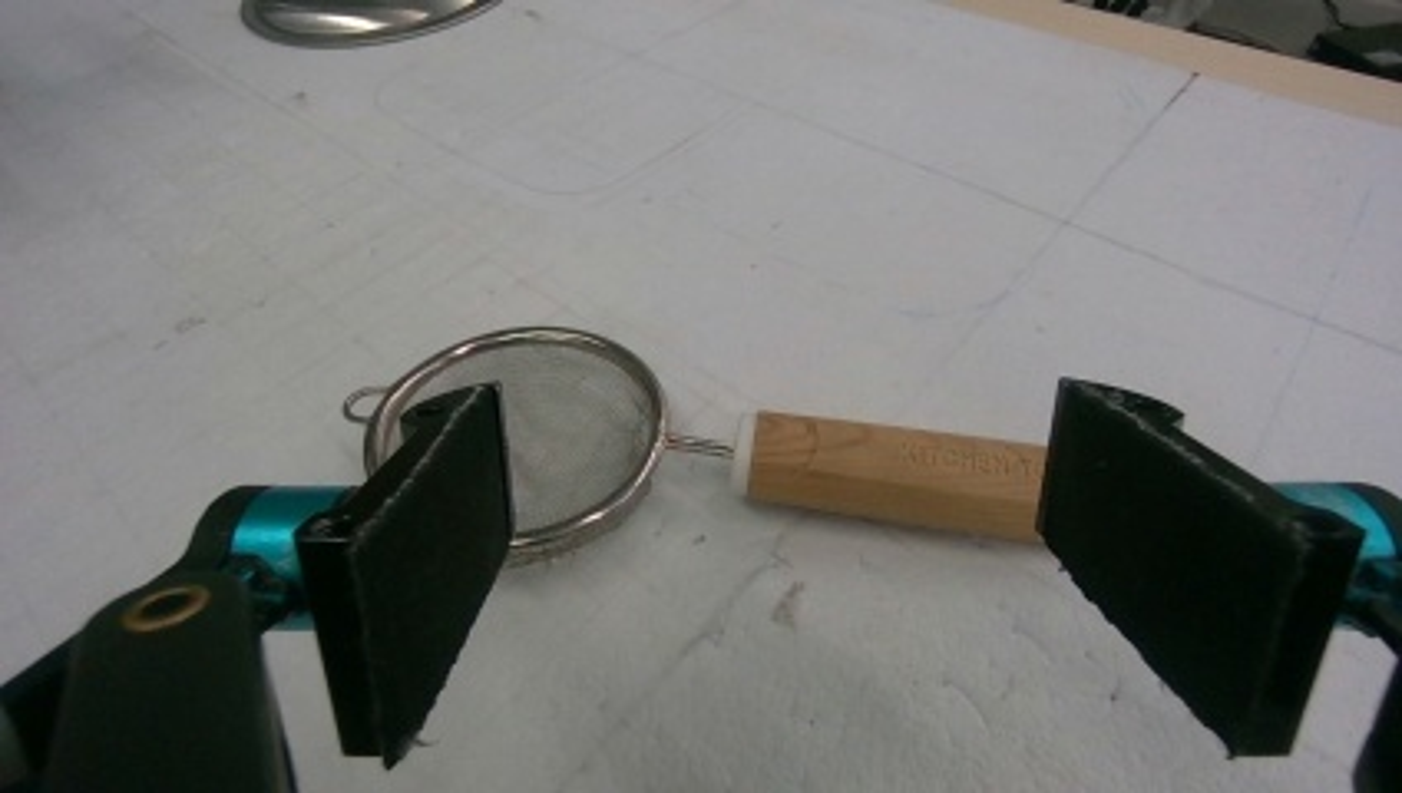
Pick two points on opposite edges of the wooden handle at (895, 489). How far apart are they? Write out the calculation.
True size ≈ 1.9 cm
Endpoints: (892, 520), (903, 432)
Size in the image = √((903 − 892)² + (520 − 432)²) = 89 px
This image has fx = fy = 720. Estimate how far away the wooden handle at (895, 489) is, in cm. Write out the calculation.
Depth = focal length × true size ÷ size in the image = 720 × 1.9 ÷ 89 = 15.4 cm
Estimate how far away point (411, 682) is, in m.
0.07
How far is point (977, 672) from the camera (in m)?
0.14
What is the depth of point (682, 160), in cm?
26.2
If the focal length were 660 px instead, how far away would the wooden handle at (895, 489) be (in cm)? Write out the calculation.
Depth = focal length × true size ÷ size in the image = 660 × 1.9 ÷ 89 = 14.1 cm
